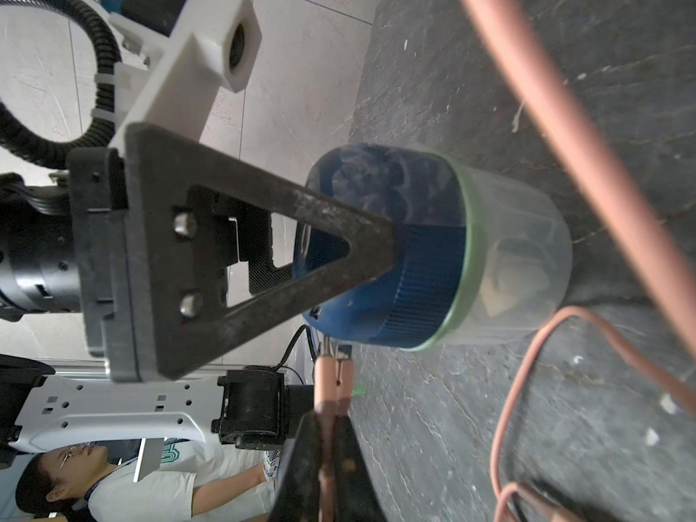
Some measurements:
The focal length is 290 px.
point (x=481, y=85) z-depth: 0.20m
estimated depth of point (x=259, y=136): 0.53m
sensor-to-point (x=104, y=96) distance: 0.12m
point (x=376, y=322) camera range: 0.11m
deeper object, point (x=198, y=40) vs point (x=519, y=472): Point (x=519, y=472)
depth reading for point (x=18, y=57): 0.40m
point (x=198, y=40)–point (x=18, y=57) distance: 0.55m
